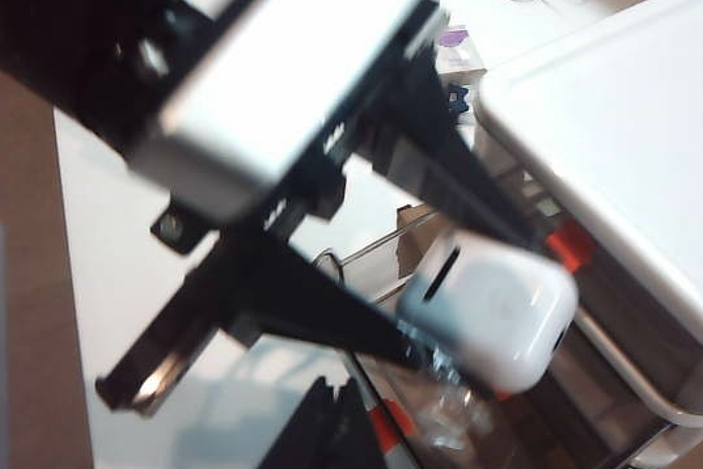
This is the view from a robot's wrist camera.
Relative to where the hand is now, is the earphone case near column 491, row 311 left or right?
right

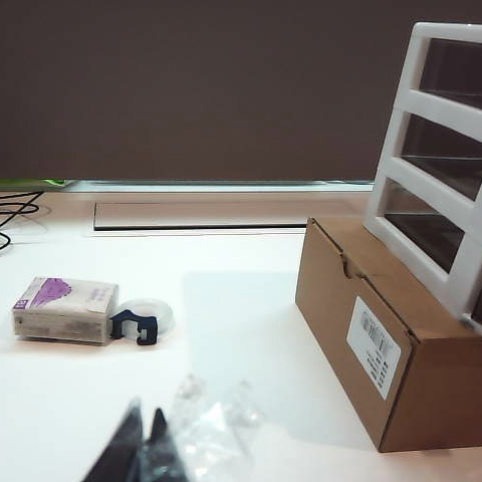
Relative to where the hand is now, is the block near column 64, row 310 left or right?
left

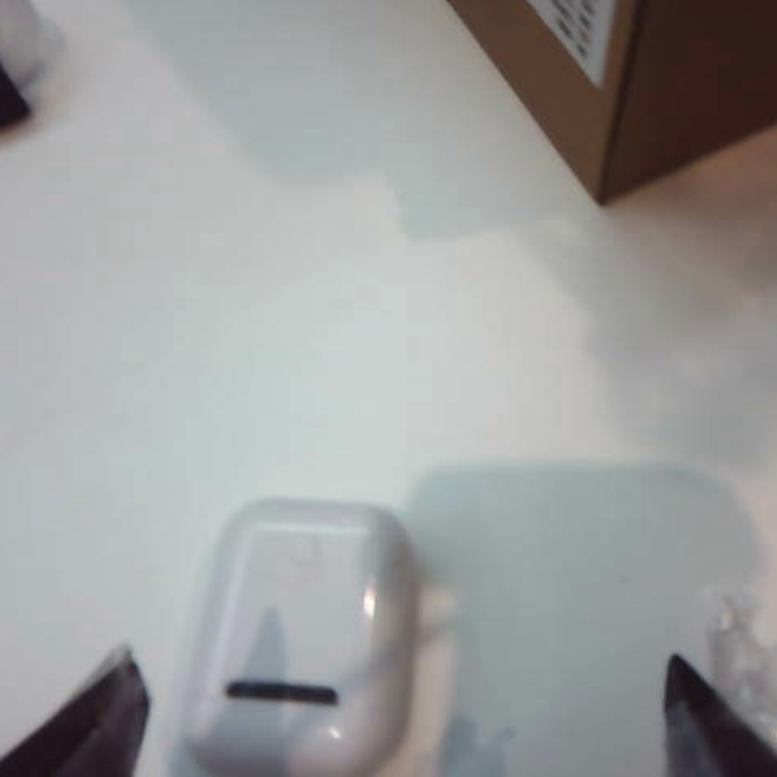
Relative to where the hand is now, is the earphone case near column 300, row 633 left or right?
left

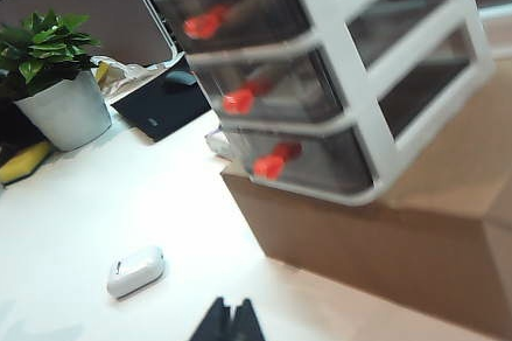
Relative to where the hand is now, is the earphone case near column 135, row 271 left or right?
left

